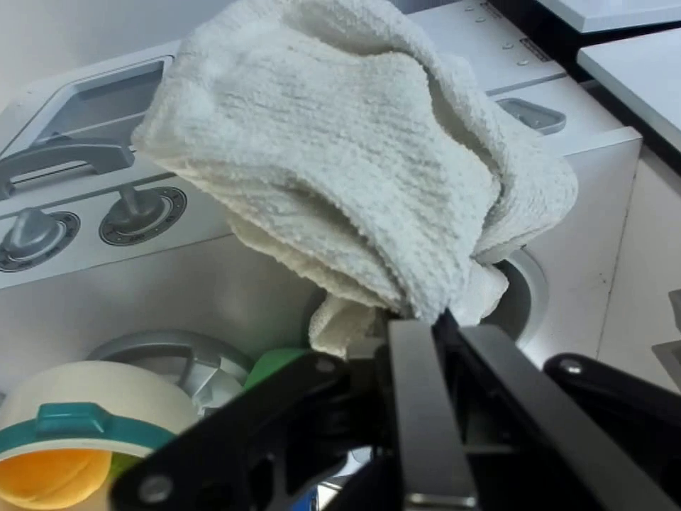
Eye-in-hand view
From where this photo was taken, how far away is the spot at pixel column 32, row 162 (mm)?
About 381 millimeters.
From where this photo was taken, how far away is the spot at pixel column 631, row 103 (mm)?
About 286 millimeters.
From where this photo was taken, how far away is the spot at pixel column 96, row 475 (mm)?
About 298 millimeters.
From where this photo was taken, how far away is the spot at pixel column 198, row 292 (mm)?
About 314 millimeters.
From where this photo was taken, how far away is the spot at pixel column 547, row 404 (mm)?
About 101 millimeters.
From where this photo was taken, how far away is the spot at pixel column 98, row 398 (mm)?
About 275 millimeters.
